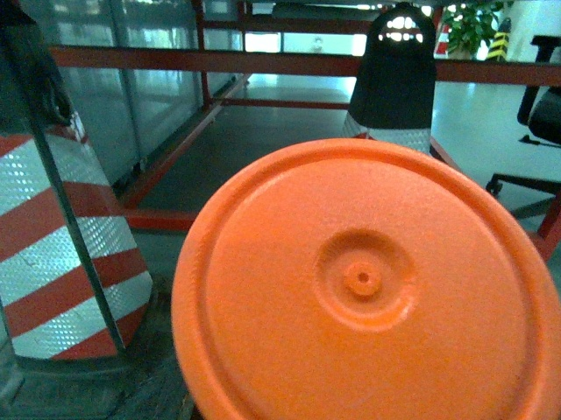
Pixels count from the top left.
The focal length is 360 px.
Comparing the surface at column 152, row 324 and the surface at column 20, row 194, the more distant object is the surface at column 152, row 324.
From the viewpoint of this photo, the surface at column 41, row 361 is 62.4 cm away.
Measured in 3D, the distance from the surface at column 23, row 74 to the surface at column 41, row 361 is 48.5 cm.
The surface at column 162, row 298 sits 80.7 cm from the camera.
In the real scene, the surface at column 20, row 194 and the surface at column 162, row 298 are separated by 39.5 cm, point to point.
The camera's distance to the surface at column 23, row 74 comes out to 44.4 cm.
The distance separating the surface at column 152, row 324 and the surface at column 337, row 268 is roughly 70.7 cm.
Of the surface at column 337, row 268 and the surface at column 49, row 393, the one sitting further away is the surface at column 49, row 393.
